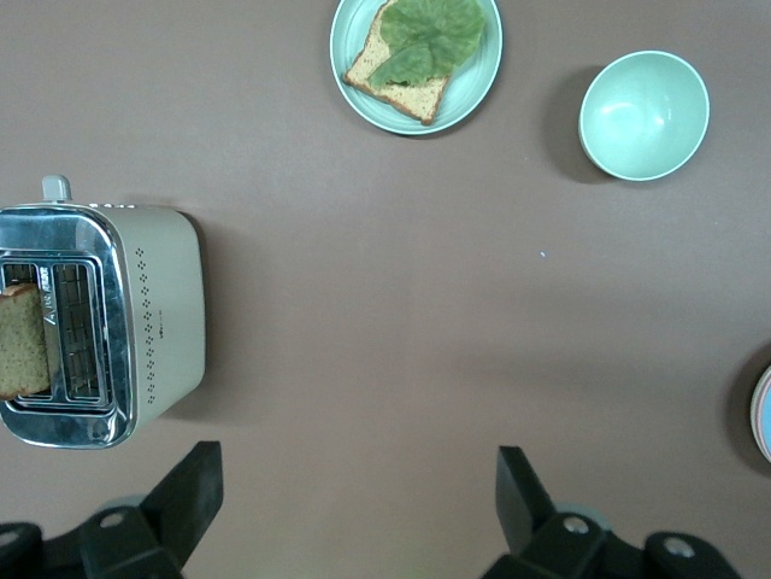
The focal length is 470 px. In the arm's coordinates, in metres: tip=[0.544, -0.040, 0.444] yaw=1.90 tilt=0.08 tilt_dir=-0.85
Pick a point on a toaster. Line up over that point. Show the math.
Toaster: at (113, 268)
Going straight down, the gripper lands at: (408, 300)
Error right in the picture ~ -0.280 m
Error up in the picture ~ 0.059 m
Picture right, in the arm's axes = (cos(yaw), sin(yaw)) = (cos(1.90), sin(1.90)) = (-0.323, 0.946)
Picture up, in the arm's axes = (-sin(yaw), cos(yaw)) = (-0.946, -0.323)
Move = error right * picture right + error up * picture up = -0.280 * (-0.323, 0.946) + 0.059 * (-0.946, -0.323) = (0.035, -0.284) m
Target = tip + move = (0.544, -0.040) + (0.035, -0.284) = (0.579, -0.324) m
Distance to move = sqrt(0.035**2 + (-0.284)**2) = 0.286 m
Lined up to begin with (within 0.02 m)? 0.286 >= 0.02, so no
